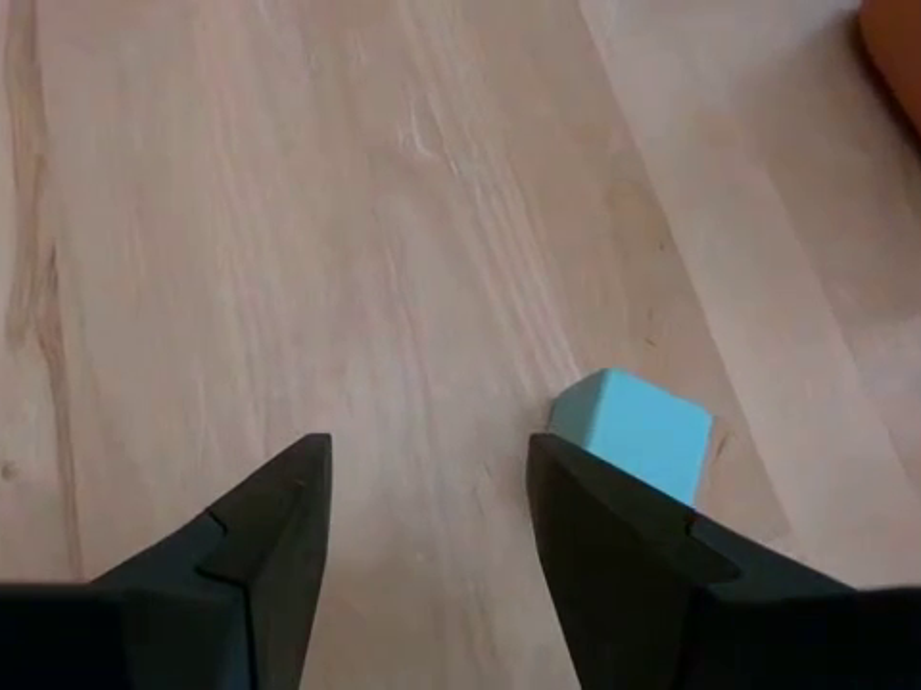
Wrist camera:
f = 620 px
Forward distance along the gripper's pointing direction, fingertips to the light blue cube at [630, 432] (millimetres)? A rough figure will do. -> 35 mm
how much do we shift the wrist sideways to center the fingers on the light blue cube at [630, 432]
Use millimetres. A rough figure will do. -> right 51 mm
